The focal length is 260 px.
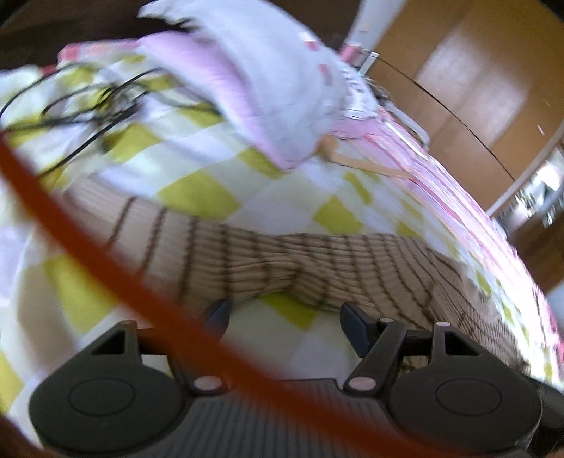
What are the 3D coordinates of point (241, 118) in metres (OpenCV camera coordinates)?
(-0.049, -0.146, 0.277)

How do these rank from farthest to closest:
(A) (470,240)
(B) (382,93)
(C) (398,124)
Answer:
1. (B) (382,93)
2. (C) (398,124)
3. (A) (470,240)

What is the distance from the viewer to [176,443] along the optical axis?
0.125ft

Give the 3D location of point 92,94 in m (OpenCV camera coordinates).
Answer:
(-0.236, -0.185, 0.218)

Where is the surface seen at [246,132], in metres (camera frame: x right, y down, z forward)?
(-0.043, -0.129, 0.282)

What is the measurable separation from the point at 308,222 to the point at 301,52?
0.825 ft

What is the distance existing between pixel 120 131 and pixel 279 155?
18.2 cm

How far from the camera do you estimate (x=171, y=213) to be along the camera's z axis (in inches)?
7.35

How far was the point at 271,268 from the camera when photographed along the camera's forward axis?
0.184 meters

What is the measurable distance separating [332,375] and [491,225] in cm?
120.6

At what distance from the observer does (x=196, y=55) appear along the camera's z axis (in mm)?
277

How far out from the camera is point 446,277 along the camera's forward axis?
31.1cm

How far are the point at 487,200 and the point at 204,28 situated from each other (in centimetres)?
242.8

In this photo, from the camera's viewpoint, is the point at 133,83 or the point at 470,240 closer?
the point at 133,83

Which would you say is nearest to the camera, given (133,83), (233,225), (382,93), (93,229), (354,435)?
(354,435)

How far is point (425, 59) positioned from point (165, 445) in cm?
238.2

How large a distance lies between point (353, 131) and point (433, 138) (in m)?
1.736

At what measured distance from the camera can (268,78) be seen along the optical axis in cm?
26.9

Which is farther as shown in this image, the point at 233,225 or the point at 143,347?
the point at 233,225

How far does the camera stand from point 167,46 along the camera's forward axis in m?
0.281

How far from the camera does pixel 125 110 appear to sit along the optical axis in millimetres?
237

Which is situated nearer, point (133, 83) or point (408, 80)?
point (133, 83)

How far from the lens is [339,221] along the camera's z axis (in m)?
0.287
